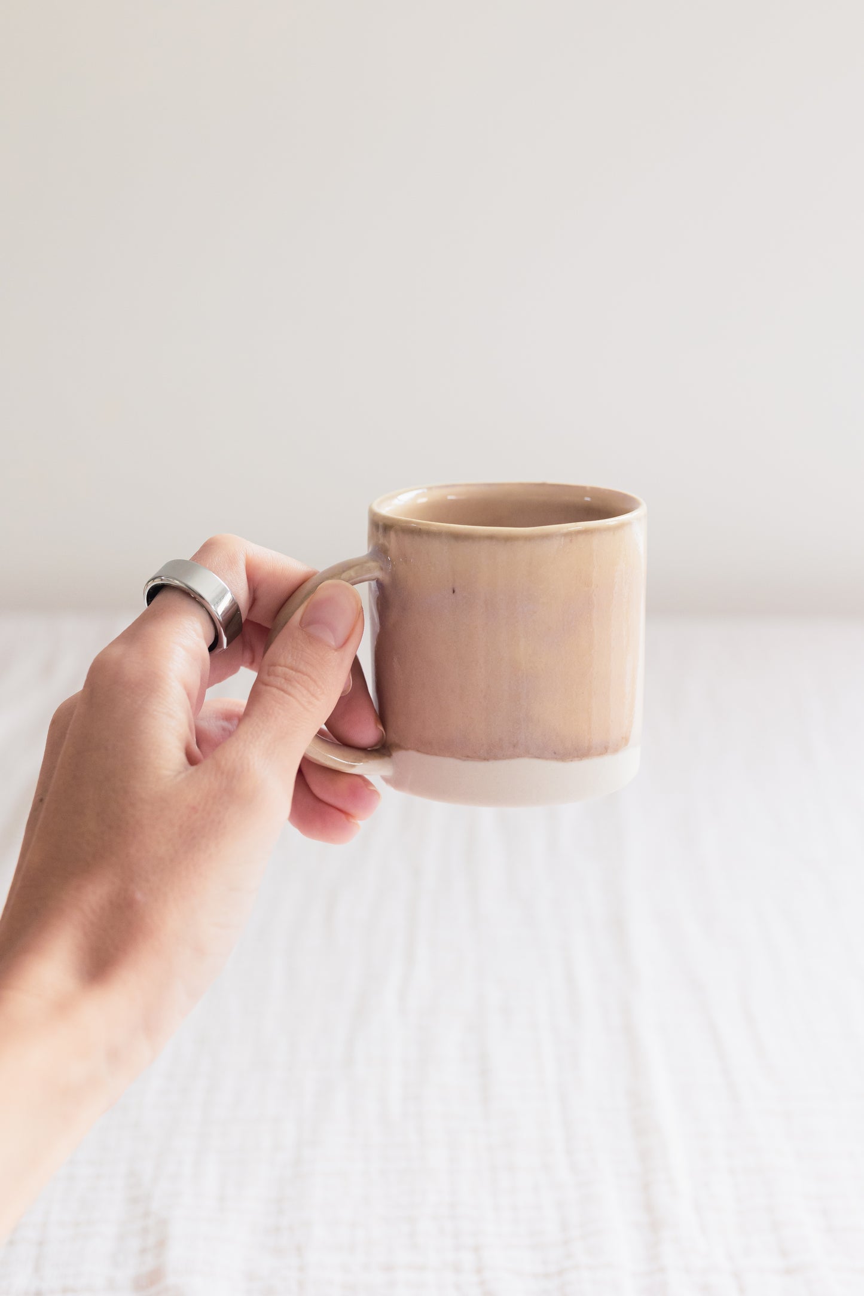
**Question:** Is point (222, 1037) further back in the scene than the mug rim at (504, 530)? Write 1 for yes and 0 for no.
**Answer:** 1

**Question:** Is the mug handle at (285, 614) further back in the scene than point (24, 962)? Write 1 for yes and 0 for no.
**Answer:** 1

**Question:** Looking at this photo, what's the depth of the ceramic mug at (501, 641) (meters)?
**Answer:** Approximately 0.412 m.

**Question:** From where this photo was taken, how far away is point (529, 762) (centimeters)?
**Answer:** Its depth is about 42.0 cm.

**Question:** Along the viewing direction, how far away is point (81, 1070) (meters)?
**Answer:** Roughly 0.366 m.

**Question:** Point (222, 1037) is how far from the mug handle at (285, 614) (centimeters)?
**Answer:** ~17.0 cm

